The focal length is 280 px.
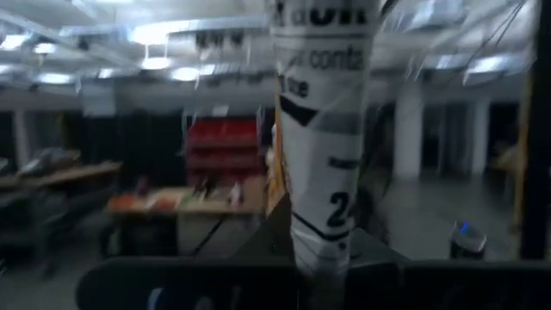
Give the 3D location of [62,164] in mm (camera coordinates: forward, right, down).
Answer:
(3301, -2576, 85)

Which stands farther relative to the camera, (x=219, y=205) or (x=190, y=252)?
(x=190, y=252)

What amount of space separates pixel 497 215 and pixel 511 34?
2548 mm

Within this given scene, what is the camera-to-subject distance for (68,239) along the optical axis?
11.548ft

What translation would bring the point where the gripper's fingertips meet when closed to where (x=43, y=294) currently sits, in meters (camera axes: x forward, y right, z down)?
(2.364, -2.109, 1.203)

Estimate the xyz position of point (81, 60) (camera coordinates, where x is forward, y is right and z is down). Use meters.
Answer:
(4.468, -3.180, -1.573)

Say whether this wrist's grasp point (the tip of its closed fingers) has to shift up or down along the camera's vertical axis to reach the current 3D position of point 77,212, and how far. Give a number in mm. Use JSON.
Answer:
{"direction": "down", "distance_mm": 616}

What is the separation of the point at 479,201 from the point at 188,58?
5.427 m

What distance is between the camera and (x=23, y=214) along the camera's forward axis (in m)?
2.975

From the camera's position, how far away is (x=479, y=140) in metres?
4.802

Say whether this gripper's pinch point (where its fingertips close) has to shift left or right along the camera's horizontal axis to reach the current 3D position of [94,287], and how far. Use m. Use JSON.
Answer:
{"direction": "left", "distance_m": 0.033}

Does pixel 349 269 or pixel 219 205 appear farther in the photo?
pixel 219 205

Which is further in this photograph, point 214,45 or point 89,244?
point 214,45

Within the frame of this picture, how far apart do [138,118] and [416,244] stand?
444.0 centimetres

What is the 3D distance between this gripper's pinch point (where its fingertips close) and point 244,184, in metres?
2.639

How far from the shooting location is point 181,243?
348.1cm

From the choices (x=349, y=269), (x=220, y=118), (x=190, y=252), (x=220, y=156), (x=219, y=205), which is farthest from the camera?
(x=220, y=118)

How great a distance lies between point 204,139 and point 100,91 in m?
2.254

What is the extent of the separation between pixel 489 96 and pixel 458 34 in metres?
1.335

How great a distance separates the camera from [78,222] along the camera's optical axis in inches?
128.46

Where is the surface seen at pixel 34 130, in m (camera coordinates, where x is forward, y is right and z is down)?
(4.014, -3.548, -0.398)

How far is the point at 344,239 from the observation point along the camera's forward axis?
6.4cm

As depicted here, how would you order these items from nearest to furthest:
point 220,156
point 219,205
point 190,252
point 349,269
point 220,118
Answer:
point 349,269 < point 219,205 < point 190,252 < point 220,156 < point 220,118

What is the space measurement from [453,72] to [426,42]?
97.7cm

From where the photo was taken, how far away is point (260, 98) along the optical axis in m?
4.673

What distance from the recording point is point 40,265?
9.270ft

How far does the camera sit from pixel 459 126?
489.3 cm
